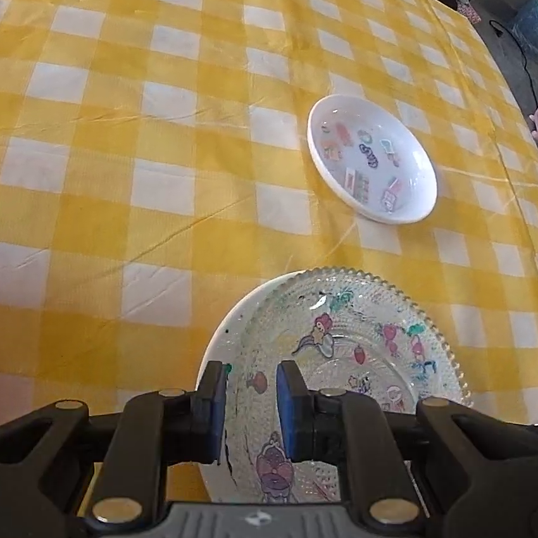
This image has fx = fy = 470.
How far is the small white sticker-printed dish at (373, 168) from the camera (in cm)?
29.7
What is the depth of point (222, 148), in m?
0.256
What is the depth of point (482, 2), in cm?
187.3
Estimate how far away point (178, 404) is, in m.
0.105
